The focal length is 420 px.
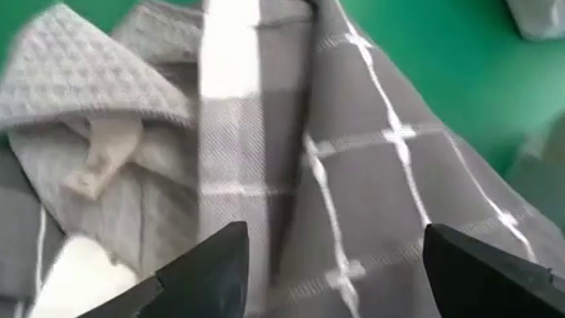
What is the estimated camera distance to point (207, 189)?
0.414 ft

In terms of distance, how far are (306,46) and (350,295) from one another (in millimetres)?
88

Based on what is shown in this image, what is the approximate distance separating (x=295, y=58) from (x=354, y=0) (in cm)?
17.0

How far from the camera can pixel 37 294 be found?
153 mm

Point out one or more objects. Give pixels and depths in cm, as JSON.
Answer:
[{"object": "checked towel", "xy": [363, 256], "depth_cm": 11.6}]

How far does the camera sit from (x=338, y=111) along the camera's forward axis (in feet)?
0.43

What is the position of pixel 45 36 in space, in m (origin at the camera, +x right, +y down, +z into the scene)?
(-0.102, -0.053, 0.185)

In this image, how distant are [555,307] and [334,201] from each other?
0.07 m

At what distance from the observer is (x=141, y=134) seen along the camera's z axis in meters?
0.16

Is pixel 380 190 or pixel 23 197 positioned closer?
pixel 380 190

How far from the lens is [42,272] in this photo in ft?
0.52

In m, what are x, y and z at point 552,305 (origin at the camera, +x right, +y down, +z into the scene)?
(0.042, 0.023, 0.060)

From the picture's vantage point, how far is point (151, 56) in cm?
19.9

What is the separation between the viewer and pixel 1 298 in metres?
0.15

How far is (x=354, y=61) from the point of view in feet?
0.46

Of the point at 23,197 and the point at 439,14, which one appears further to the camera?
the point at 439,14

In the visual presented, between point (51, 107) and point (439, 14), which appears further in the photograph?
point (439, 14)

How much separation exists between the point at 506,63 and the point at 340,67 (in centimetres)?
24.7
